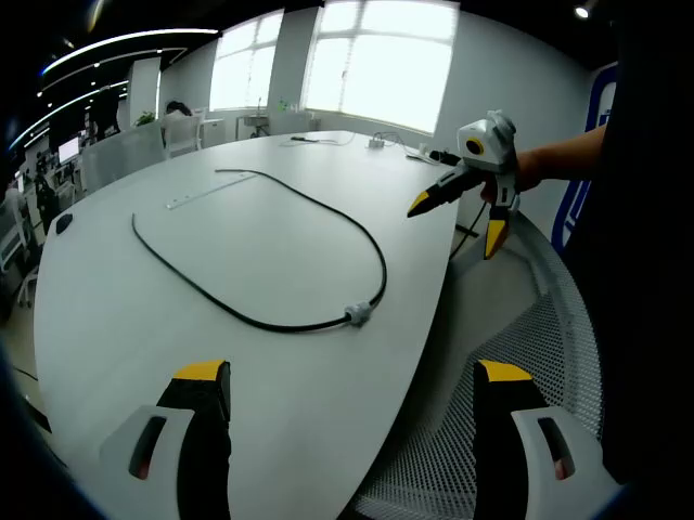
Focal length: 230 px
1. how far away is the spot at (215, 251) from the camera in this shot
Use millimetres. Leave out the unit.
316
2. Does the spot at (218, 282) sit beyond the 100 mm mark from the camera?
Yes
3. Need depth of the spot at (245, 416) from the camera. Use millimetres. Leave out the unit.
155
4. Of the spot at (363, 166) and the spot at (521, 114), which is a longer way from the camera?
spot at (521, 114)
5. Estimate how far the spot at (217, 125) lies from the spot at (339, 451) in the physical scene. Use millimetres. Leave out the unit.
3959
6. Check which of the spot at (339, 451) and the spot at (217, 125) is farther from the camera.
spot at (217, 125)
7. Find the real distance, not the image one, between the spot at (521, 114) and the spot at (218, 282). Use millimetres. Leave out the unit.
2571
